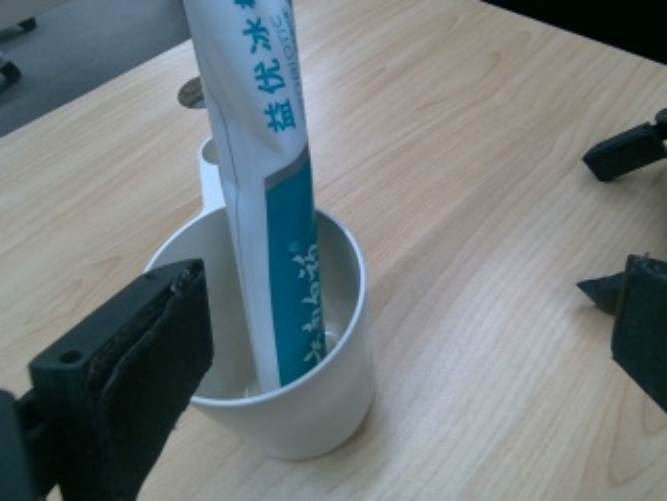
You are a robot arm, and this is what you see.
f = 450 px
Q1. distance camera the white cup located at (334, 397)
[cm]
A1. Roughly 15.3 cm from the viewpoint.

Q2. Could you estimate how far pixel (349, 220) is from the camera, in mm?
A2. Roughly 282 mm from the viewpoint.

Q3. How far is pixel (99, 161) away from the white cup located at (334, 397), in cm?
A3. I'd say 28.7 cm.

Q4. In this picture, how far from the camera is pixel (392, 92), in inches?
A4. 13.8 in or so.

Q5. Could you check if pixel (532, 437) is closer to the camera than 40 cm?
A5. yes

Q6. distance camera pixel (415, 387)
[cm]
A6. 21.6 cm or so.

